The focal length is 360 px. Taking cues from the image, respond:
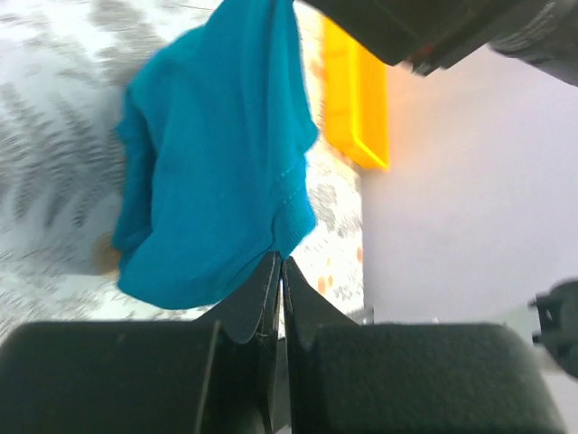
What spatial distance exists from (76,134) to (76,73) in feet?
0.158

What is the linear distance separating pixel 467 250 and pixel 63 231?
0.758 meters

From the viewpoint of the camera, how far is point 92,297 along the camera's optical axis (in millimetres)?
272

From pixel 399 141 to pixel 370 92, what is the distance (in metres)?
0.145

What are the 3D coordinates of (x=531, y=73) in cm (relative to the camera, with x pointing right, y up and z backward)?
(52.3, 30.7, -73.3)

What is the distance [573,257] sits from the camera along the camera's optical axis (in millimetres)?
671

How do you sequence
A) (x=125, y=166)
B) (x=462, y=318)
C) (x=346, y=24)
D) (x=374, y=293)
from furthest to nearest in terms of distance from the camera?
(x=374, y=293)
(x=462, y=318)
(x=125, y=166)
(x=346, y=24)

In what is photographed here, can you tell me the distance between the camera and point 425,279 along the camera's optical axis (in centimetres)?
79.9

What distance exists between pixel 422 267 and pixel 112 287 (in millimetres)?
694

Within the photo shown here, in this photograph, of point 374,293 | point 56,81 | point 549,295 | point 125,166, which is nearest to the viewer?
point 56,81

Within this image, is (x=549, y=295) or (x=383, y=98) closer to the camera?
(x=549, y=295)

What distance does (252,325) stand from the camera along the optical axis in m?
0.077

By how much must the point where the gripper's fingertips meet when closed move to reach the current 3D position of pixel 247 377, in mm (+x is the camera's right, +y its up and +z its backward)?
(-3, -4, 99)

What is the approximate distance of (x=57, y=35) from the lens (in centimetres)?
26.2

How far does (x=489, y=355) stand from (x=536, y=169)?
85.5cm

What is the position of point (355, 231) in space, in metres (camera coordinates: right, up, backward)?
(0.165, -0.024, -0.799)

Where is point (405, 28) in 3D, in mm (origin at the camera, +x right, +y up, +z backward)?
(66, 102, -186)

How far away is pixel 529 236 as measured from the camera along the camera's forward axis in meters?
0.708

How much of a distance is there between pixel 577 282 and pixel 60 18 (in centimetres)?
53.7

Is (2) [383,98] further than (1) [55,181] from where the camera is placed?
Yes

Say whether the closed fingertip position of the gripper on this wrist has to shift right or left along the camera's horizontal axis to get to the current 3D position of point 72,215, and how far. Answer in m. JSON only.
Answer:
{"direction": "left", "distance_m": 0.155}

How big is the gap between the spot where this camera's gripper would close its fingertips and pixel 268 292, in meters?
0.048

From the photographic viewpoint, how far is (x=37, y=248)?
24.1 centimetres

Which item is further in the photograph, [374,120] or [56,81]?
[374,120]

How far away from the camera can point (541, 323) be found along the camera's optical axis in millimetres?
377

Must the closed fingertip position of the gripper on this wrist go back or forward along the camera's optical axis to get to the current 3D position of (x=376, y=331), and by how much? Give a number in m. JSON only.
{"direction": "back", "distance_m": 0.117}

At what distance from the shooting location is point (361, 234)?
83.6 centimetres
